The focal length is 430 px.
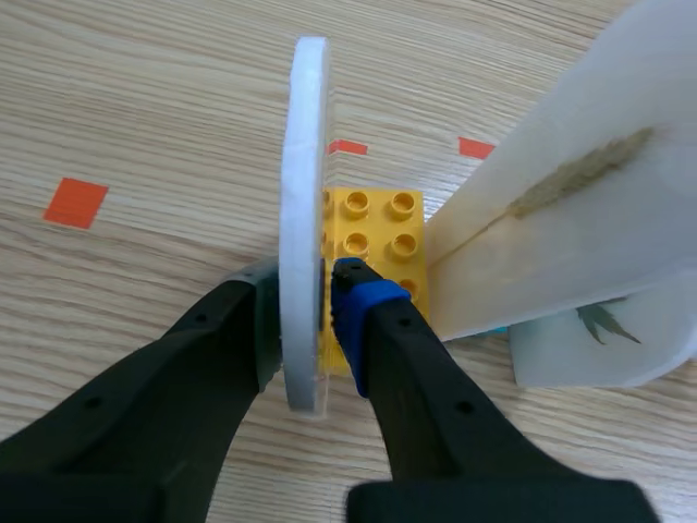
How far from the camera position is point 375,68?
0.726 feet

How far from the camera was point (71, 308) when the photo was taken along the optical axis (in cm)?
16.3

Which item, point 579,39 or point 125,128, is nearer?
point 125,128

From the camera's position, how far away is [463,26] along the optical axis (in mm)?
241

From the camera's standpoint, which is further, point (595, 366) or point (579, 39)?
point (579, 39)

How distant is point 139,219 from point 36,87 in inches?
3.09

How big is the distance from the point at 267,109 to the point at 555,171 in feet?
0.498

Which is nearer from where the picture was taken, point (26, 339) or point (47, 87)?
point (26, 339)

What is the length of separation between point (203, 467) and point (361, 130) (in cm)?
16.8

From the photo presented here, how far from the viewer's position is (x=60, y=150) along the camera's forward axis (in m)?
0.180

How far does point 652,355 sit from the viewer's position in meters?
0.123

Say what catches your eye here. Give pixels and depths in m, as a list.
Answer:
- table (142, 99): 0.193 m
- yellow brick (376, 229): 0.152 m
- white disc (305, 163): 0.075 m
- leaf cards (566, 206): 0.084 m

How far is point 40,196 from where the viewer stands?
0.173m

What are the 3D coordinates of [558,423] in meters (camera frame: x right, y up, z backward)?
(0.089, -0.071, -0.184)

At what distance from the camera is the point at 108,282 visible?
168 mm

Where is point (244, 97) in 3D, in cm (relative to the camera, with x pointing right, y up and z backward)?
(-5.3, 7.8, -20.3)

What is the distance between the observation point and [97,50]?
19.6cm

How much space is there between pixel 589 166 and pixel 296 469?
0.144 m
